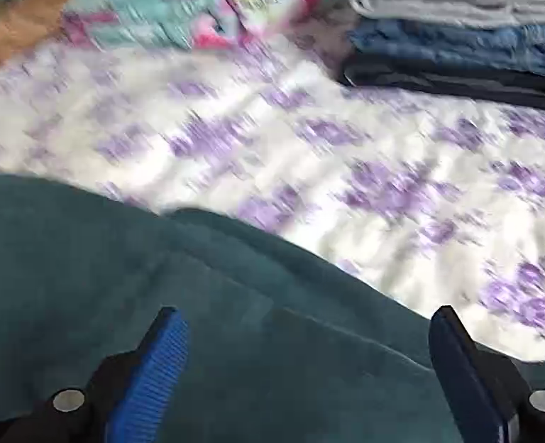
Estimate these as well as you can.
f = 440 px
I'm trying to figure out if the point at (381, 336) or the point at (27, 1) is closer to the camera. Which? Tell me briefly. Should be the point at (381, 336).
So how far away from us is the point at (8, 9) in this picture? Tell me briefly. Close to 67.0 centimeters.
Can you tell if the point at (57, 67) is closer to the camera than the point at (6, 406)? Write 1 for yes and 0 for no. 0
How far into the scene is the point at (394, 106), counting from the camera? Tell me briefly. Maybe 37.0 centimeters.
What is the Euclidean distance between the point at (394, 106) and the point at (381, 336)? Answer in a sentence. The distance is about 25.1 centimeters.
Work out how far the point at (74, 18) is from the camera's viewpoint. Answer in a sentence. The camera is 65.3 centimeters from the point at (74, 18).
